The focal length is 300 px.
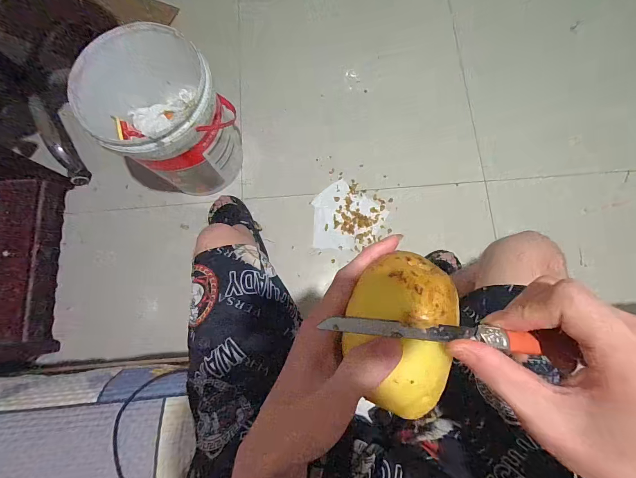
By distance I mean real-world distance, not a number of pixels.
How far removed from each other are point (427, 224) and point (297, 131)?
21.36 inches

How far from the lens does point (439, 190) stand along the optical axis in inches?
39.41

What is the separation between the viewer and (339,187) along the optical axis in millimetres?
1003

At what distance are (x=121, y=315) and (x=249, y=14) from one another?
3.916 ft

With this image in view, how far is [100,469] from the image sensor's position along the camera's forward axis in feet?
1.54

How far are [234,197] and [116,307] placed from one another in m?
0.68

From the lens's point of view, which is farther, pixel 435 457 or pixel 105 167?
pixel 105 167

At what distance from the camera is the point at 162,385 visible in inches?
20.59

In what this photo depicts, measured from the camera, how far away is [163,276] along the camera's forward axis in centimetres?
133.9

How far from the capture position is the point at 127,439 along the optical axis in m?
0.48

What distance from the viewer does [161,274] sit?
1.33m

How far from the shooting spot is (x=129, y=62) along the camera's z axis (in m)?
0.80

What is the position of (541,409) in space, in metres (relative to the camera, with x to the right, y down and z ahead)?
(0.114, 0.087, 0.154)

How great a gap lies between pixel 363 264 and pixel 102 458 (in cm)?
56.1

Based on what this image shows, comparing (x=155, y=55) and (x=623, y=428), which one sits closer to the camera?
(x=623, y=428)

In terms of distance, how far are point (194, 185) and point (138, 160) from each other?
0.520 ft

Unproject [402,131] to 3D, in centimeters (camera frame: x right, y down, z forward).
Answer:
(29.2, -36.8, 103.1)

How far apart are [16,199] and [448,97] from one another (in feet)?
4.36

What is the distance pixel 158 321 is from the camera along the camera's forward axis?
4.316 feet

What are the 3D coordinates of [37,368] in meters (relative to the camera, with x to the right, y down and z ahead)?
(-0.871, 0.401, 0.933)

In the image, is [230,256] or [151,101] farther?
[151,101]

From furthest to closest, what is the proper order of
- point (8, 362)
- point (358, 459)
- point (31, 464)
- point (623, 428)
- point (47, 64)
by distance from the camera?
point (47, 64)
point (8, 362)
point (31, 464)
point (358, 459)
point (623, 428)

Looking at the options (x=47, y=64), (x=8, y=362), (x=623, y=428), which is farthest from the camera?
(x=47, y=64)
